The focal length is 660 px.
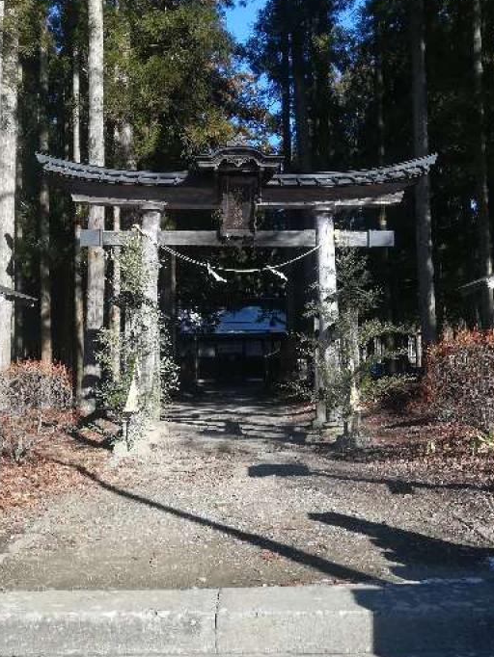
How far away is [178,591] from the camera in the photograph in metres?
3.95

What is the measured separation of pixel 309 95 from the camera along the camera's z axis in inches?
839

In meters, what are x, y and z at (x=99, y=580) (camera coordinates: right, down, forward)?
(-0.97, 1.67, 4.41)

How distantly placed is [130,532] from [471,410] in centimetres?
475

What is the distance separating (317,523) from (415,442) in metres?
4.43

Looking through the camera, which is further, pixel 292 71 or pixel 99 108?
pixel 292 71

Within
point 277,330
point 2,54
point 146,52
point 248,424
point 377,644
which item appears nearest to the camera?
point 377,644

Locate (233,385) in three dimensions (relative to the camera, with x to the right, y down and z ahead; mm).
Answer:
(-589, 2587, 30035)

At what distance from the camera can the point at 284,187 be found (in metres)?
10.8

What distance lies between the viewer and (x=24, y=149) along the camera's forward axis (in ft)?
59.4

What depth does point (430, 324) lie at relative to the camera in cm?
1409

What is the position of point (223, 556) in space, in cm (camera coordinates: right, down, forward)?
(-17, 166, 487)

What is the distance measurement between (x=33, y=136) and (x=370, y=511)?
15.9 m

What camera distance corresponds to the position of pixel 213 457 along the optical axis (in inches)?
362

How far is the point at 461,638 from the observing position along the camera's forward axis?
358cm

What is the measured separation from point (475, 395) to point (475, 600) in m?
4.85

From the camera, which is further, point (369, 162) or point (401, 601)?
point (369, 162)

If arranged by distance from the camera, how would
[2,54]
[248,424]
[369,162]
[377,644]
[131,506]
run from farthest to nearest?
1. [369,162]
2. [248,424]
3. [2,54]
4. [131,506]
5. [377,644]

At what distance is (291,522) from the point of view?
5.73 meters

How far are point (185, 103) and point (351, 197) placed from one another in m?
6.79

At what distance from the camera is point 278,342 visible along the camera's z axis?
33213 mm

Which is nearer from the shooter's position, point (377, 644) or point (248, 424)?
point (377, 644)

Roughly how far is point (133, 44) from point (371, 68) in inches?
324
